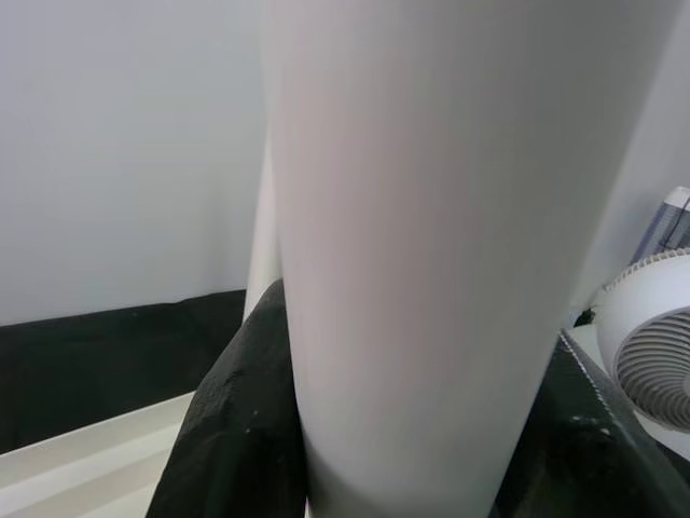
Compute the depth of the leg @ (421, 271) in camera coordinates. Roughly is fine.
6 cm.
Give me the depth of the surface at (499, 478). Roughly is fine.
6 cm.
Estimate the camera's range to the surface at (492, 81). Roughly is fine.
5 cm.
